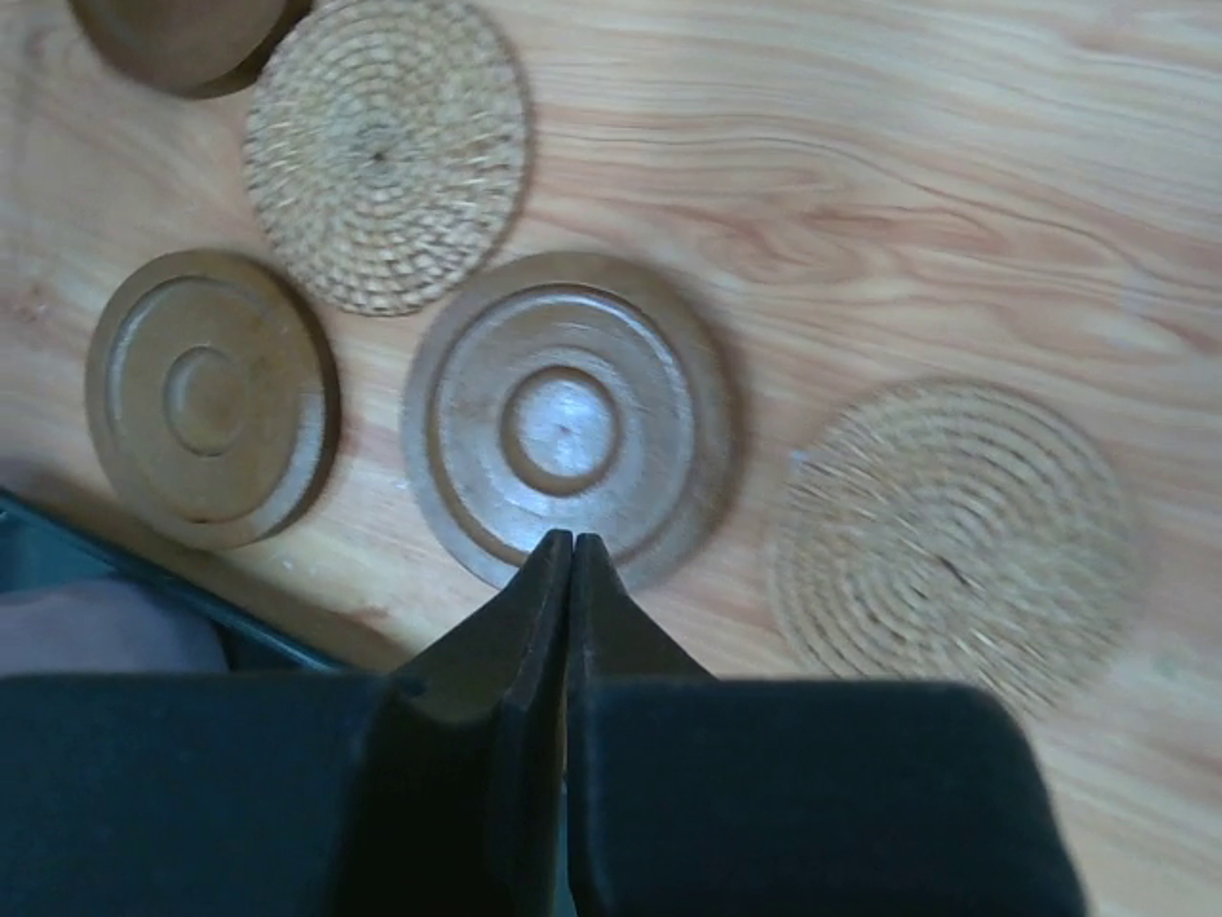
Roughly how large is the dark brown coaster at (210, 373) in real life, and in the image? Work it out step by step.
True size ≈ 10.9 cm
Edge pixels: (212, 251), (212, 547)
Size in the image = 547 - 251 = 296 px
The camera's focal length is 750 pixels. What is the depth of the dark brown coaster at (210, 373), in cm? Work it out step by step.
Distance = focal length · true size / size in the image = 750 · 10.9 / 296 = 27.6 cm
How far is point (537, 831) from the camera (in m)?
0.07
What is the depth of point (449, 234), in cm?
24.4
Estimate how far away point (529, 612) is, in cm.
9.9
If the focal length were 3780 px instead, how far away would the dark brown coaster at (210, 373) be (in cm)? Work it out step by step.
Distance = focal length · true size / size in the image = 3780 · 10.9 / 296 = 139.2 cm
